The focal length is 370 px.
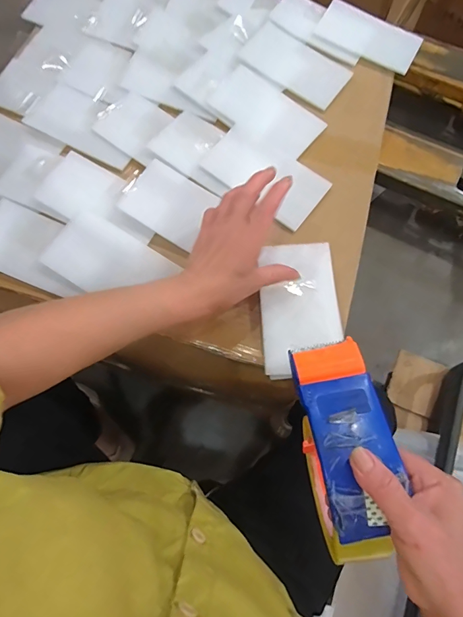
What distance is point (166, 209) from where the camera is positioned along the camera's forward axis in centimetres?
43.7

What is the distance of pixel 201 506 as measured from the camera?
1.100ft

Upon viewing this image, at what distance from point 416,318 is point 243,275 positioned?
816 millimetres

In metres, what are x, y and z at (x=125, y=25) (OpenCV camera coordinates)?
(-0.153, -0.408, 0.540)

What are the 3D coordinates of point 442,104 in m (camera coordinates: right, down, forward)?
(0.712, -0.690, 1.265)

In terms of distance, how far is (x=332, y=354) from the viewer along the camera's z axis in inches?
12.56

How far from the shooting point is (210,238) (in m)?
0.353

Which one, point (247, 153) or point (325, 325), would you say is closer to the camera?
point (325, 325)

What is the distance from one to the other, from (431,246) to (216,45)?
2.670ft

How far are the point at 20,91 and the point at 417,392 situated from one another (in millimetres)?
873

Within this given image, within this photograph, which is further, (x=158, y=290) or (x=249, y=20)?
(x=249, y=20)

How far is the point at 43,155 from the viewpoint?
0.467 m

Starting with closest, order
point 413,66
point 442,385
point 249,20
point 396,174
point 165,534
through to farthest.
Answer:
point 165,534 → point 249,20 → point 442,385 → point 396,174 → point 413,66

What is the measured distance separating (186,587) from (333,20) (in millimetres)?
701

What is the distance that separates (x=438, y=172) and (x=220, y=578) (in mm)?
1058

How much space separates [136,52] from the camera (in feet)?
1.713

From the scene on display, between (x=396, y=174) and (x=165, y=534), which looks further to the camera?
(x=396, y=174)

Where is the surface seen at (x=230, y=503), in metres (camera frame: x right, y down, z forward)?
(-0.001, 0.261, 0.501)

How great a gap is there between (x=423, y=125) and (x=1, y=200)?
1.385 meters

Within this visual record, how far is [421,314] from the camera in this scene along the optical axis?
100.2 centimetres

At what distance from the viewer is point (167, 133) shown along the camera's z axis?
0.469 m

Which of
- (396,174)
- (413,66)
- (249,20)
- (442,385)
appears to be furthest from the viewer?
(413,66)

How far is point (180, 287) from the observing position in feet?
1.073
